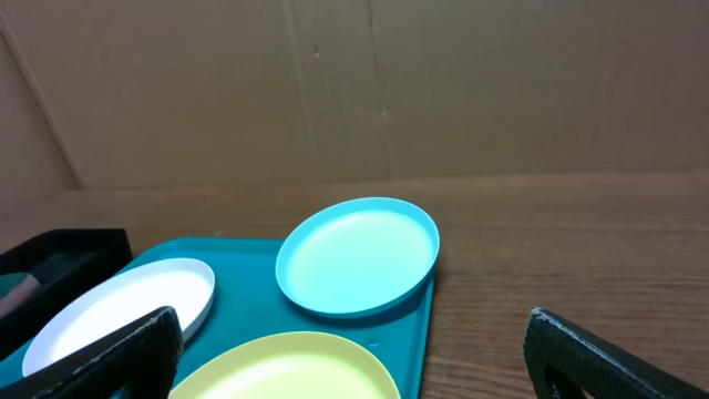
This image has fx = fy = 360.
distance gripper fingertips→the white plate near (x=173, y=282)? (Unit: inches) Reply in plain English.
Something like 16.3 inches.
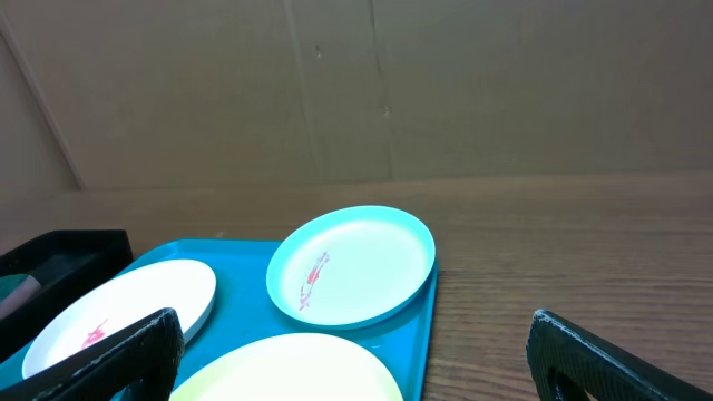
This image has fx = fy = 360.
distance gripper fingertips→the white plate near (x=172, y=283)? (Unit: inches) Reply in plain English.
Something like 16.4 inches.
